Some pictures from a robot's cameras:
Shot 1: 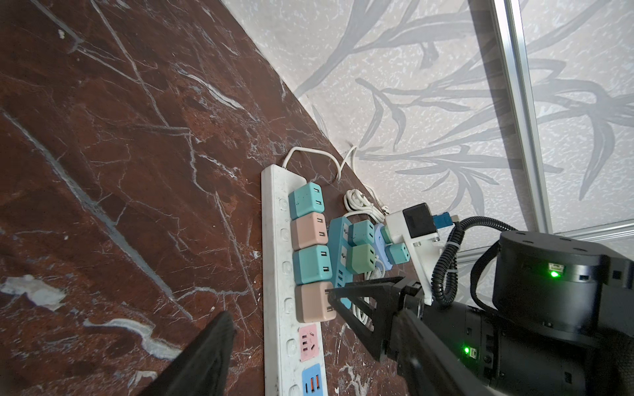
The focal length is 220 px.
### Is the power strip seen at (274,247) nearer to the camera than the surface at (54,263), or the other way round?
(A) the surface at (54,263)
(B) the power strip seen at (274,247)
A

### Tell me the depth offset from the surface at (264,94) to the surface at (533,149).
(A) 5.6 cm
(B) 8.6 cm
B

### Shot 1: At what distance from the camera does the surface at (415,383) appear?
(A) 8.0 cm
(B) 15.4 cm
A

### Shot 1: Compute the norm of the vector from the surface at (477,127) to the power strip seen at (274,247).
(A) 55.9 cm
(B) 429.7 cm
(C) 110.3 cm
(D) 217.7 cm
A

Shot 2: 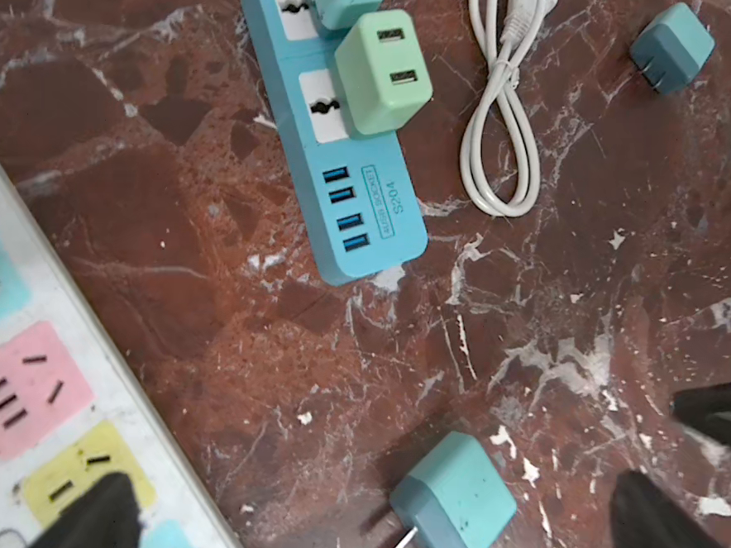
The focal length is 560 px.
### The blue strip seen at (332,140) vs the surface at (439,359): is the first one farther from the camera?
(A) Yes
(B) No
B

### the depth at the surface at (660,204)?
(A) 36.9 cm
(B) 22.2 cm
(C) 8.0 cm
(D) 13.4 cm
A

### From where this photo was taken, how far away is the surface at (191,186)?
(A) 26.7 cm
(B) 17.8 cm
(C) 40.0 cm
A

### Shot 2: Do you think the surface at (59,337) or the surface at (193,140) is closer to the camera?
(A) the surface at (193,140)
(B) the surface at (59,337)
B

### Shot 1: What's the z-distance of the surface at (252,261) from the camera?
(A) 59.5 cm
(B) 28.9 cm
B

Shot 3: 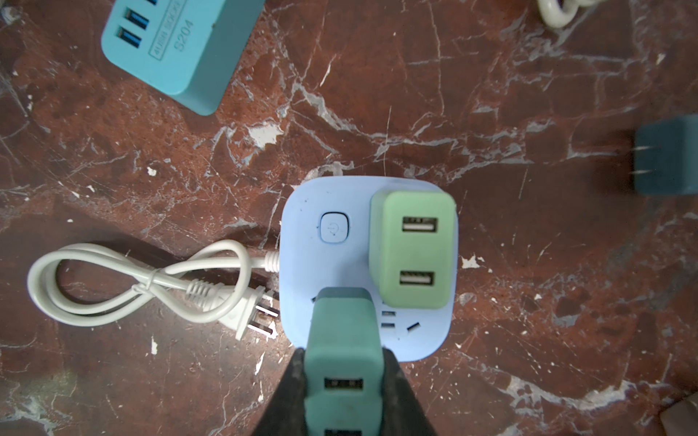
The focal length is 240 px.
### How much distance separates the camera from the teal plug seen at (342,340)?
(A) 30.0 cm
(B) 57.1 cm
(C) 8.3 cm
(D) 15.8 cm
C

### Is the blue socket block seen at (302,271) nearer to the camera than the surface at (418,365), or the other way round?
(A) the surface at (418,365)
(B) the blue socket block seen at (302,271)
B

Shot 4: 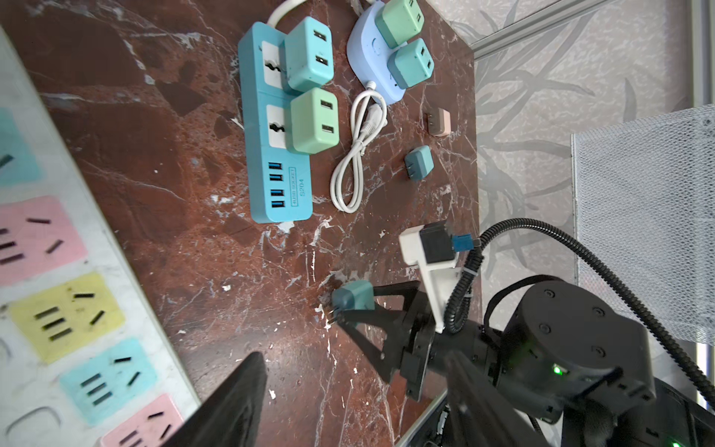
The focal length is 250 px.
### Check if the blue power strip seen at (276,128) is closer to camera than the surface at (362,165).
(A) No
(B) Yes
B

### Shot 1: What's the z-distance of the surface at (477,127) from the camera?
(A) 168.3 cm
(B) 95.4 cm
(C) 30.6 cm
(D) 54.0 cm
D

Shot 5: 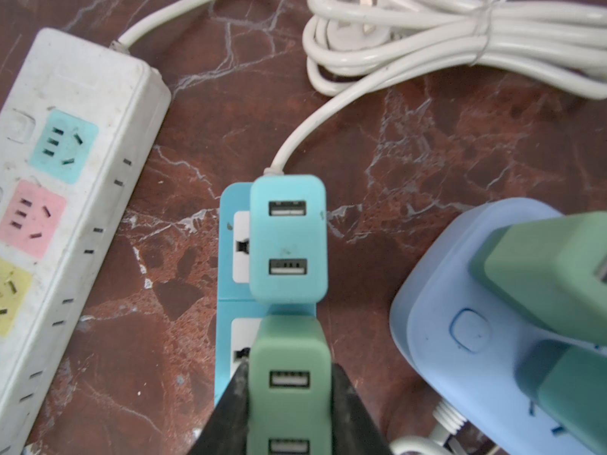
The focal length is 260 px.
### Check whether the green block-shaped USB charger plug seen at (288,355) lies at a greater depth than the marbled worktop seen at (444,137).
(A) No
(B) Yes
A

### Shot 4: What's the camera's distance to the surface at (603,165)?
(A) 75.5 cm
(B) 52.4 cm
B

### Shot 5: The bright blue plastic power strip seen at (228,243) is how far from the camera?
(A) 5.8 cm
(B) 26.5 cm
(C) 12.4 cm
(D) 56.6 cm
C

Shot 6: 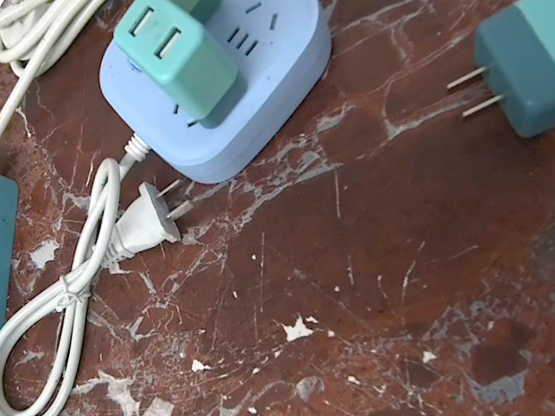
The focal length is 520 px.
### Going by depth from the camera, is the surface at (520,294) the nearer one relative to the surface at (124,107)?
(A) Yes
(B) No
A

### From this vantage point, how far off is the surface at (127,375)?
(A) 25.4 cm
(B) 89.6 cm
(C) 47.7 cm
A

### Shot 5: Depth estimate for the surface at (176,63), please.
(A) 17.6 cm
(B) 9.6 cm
A

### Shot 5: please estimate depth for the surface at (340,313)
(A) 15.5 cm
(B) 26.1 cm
A

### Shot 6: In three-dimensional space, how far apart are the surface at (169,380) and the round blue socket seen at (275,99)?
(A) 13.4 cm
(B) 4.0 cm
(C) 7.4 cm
A

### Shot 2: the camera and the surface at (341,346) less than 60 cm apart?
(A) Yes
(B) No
A

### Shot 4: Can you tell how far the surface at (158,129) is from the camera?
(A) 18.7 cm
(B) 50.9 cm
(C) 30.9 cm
A

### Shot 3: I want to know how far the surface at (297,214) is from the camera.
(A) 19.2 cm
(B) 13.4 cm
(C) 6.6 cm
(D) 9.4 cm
B

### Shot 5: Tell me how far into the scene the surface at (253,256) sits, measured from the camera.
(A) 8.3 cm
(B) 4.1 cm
A

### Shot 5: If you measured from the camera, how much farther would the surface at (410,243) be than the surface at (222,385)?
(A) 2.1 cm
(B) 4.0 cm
B

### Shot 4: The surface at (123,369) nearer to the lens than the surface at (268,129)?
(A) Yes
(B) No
A

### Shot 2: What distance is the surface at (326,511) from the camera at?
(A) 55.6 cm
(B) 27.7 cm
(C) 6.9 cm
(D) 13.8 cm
B

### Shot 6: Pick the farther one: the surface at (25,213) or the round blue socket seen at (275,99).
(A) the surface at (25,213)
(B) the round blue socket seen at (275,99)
A

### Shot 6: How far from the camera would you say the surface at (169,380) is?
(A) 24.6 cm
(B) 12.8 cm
A

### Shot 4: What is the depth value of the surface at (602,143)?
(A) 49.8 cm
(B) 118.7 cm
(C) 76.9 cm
A

